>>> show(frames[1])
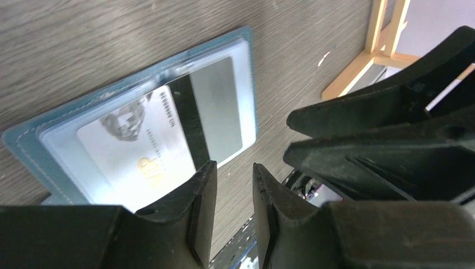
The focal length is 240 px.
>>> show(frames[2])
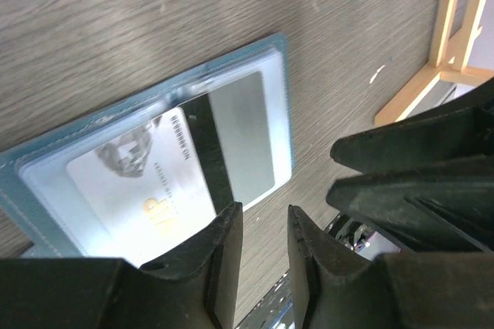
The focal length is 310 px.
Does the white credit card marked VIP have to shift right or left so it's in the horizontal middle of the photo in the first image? Right
